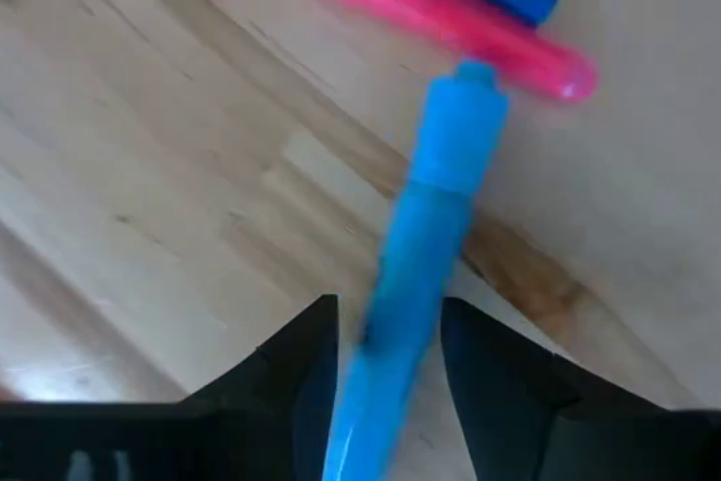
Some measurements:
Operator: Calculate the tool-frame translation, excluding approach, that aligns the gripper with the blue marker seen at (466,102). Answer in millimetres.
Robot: right: 14 mm and up: 52 mm
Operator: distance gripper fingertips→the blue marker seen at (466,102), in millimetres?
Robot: 54 mm
